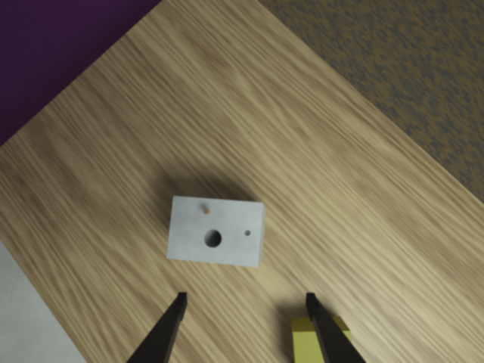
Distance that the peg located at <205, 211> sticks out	10 mm
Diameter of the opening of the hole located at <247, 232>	6 mm
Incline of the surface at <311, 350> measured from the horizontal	0°
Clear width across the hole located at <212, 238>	17 mm
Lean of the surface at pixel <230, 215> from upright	90°
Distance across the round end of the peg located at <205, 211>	5 mm
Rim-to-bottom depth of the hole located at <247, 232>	5 mm
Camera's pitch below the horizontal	79°
